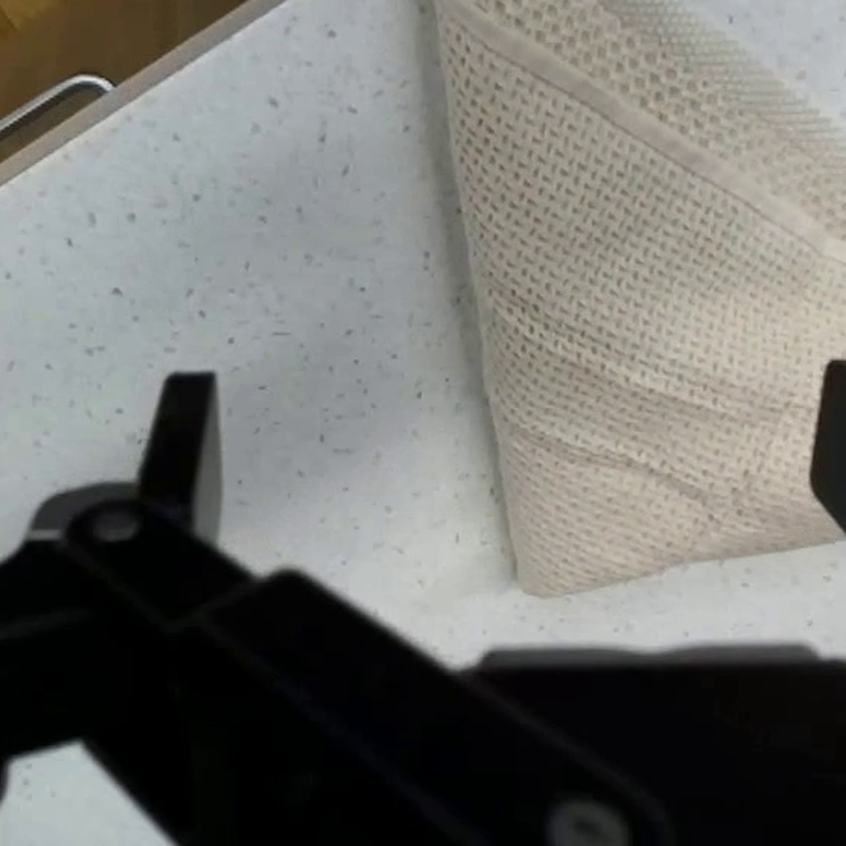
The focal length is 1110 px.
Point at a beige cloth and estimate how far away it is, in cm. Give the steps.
Location: (708, 250)
Opposite edges: (521, 585), (827, 121)
Apparent size = √((827 - 521)² + (585 - 121)²) = 556 px
Real size ≈ 19.3 cm
Distance from the camera = focal length × real size / apparent size = 1110 × 19.3 / 556 = 38.5 cm
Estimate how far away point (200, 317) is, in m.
0.361
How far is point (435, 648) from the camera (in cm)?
42.6
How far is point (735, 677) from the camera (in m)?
0.092
